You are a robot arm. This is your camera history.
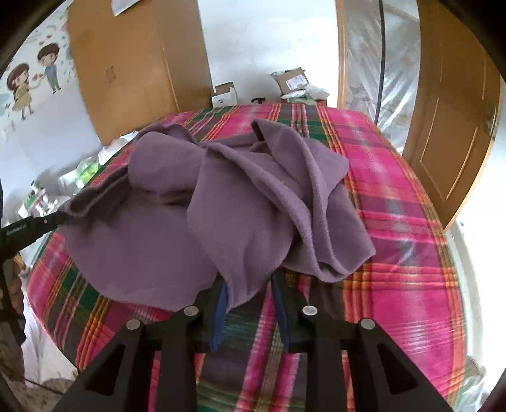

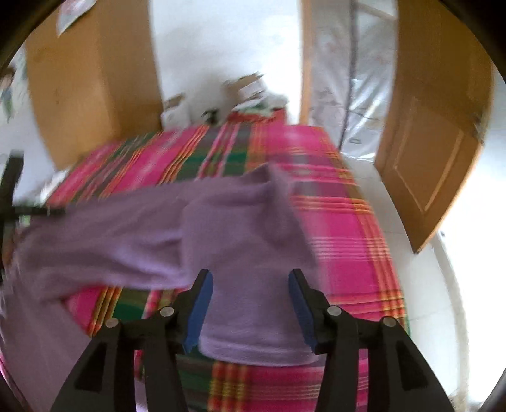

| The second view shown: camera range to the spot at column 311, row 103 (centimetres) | 130.9 |
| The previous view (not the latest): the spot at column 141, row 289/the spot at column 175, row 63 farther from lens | spot at column 175, row 63 |
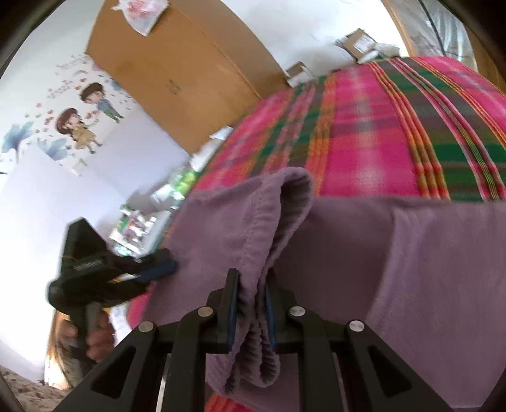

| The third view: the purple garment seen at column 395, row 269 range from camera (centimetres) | 9.4 |
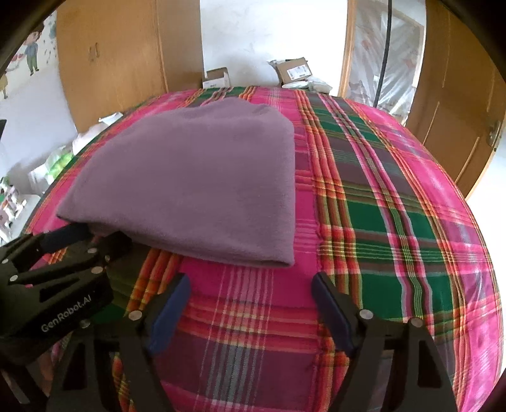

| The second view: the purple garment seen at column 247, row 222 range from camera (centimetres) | 17.1 |
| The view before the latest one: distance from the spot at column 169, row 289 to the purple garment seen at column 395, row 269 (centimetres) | 23.7 |
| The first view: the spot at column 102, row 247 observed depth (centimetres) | 19.4 |
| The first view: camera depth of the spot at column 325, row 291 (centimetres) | 16.2 |
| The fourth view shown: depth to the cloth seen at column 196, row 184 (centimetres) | 12.8 |
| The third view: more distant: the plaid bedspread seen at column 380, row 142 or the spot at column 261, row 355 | plaid bedspread seen at column 380, row 142 |
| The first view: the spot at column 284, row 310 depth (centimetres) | 8.3 |
